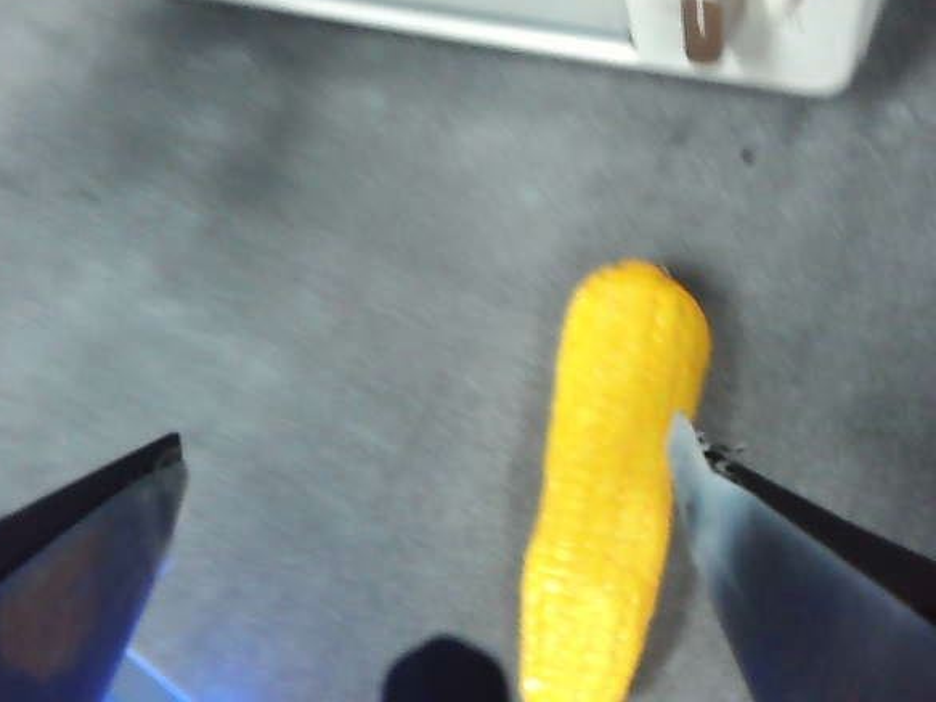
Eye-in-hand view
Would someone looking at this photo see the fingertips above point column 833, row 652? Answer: Yes.
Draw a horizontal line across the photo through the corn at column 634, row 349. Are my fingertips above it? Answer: No.
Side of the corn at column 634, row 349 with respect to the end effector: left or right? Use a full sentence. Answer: Aligning the TCP with the corn at column 634, row 349 requires a shift to the right.
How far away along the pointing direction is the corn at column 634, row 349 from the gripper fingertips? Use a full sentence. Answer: The gripper's remaining advance to be level with the corn at column 634, row 349 is 0.082m.
